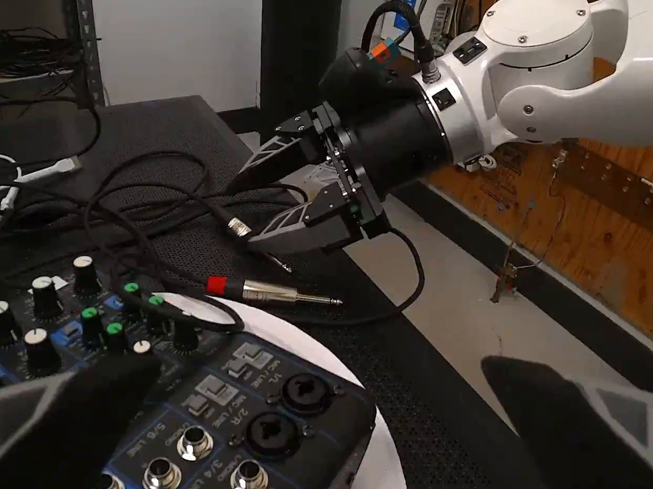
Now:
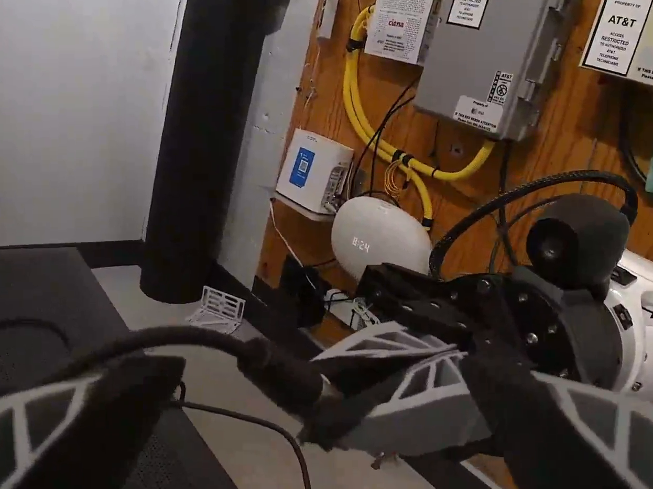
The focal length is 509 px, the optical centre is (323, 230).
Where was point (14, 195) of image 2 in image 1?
[134, 76]
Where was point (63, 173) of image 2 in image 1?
[174, 50]
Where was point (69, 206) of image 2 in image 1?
[185, 81]
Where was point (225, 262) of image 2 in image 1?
hidden
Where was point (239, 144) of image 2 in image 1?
out of view
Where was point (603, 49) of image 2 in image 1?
out of view
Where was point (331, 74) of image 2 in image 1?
out of view
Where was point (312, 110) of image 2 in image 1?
out of view
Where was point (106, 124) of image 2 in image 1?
out of view
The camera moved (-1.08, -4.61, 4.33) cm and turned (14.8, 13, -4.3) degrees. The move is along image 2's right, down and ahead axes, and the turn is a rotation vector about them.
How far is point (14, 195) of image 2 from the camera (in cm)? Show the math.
Match in image 1: (134, 76)
Lens distortion: too large to triangulate
Depth ≈ 154.8 cm
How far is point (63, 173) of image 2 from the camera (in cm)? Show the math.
Match in image 1: (174, 50)
Lens distortion: too large to triangulate
Depth ≈ 162.5 cm
